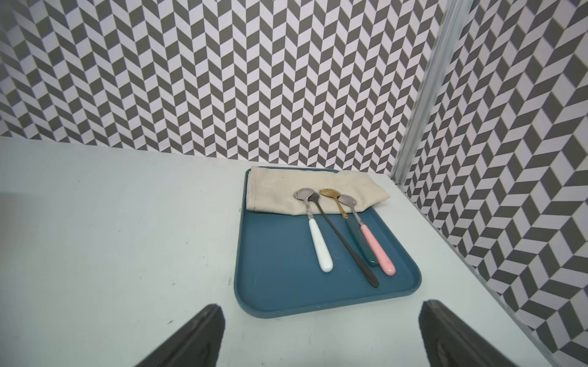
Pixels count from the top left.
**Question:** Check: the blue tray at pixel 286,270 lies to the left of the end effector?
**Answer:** yes

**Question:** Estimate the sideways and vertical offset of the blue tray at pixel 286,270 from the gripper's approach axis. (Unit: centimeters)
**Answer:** left: 2.3 cm, down: 10.2 cm

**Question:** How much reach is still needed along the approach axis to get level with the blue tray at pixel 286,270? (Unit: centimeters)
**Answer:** 11.6 cm

